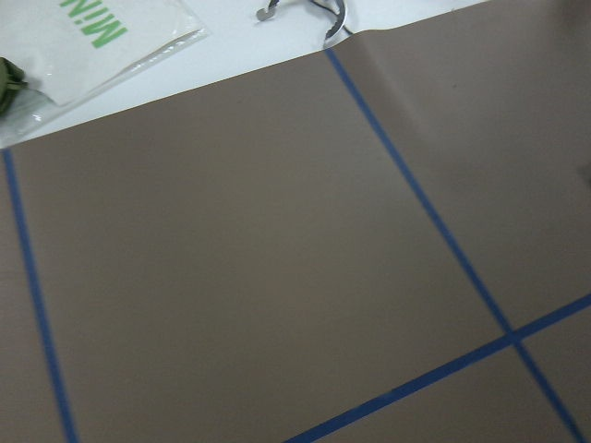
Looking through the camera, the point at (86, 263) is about 0.426 m away.
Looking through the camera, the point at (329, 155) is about 0.483 m away.
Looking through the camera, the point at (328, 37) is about 0.691 m away.
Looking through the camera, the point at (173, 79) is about 0.655 m away.
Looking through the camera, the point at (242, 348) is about 0.394 m away.
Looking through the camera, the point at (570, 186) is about 0.472 m away.
